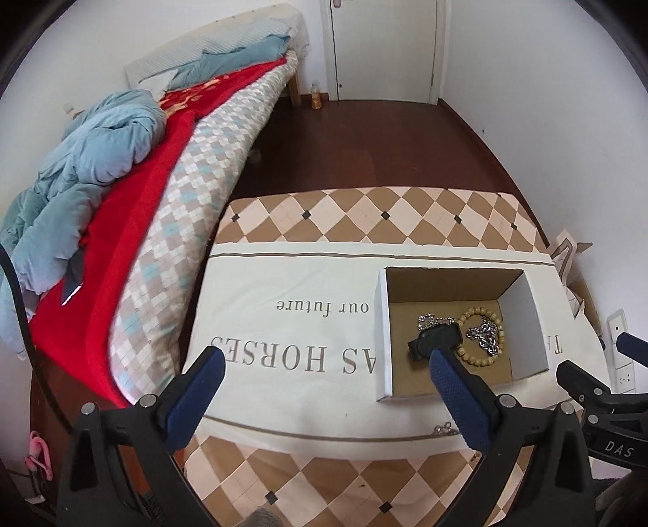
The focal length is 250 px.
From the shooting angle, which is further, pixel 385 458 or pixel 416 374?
pixel 416 374

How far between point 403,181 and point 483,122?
790 millimetres

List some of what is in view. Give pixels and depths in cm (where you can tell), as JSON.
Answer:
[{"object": "bed", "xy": [133, 211], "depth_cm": 35.8}, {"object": "silver chain", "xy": [484, 336]}, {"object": "black wristband", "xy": [435, 340], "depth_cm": 20.8}, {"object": "open cardboard box", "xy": [382, 323]}, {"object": "wooden bead bracelet", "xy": [474, 360]}]

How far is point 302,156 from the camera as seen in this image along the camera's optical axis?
1238 millimetres

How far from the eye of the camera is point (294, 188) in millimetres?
1094

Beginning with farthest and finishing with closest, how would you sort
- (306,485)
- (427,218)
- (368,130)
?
(368,130), (427,218), (306,485)

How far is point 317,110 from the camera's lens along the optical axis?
1.600 meters

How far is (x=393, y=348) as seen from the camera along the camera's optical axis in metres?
0.259

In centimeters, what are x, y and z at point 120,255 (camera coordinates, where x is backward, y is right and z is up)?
(-30.7, -33.8, 3.3)

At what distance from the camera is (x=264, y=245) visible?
0.350 meters

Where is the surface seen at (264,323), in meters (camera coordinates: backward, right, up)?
(-0.288, -0.073, -0.058)

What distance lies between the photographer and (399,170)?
3.680ft

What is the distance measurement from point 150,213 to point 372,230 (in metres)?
0.400

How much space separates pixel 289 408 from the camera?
9.21 inches

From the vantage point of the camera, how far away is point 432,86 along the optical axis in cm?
148.2

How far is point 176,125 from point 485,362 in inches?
33.65

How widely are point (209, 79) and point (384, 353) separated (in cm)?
175.1

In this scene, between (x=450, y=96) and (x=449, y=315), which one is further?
(x=450, y=96)
